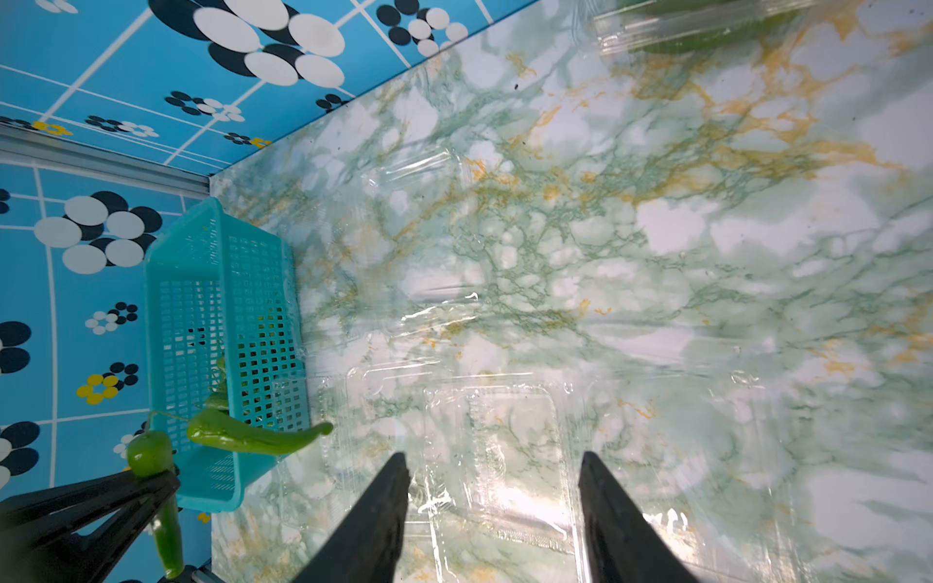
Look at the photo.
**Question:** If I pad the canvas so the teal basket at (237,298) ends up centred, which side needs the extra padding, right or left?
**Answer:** Left

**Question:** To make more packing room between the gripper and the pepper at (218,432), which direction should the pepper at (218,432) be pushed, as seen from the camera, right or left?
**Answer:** Left

